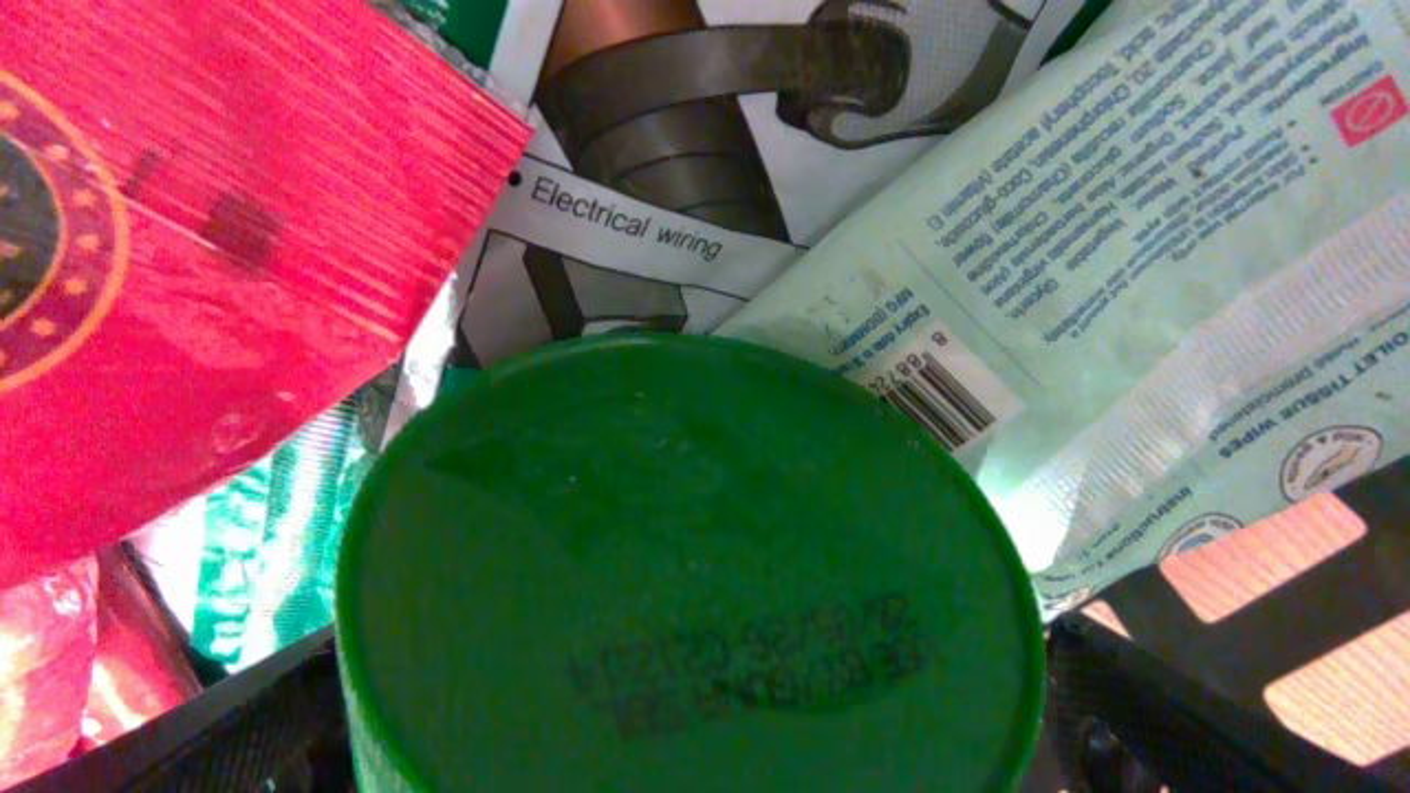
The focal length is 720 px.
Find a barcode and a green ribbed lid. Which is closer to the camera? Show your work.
Barcode: pixel (933, 397), depth ≈ 8.7 cm
Green ribbed lid: pixel (688, 593), depth ≈ 6.7 cm
Comparison: 6.7 < 8.7
Closer to the camera: green ribbed lid
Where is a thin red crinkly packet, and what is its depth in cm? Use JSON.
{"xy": [256, 157], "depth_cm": 6.0}
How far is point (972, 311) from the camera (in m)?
0.082
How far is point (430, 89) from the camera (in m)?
0.065
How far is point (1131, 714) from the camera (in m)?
0.074
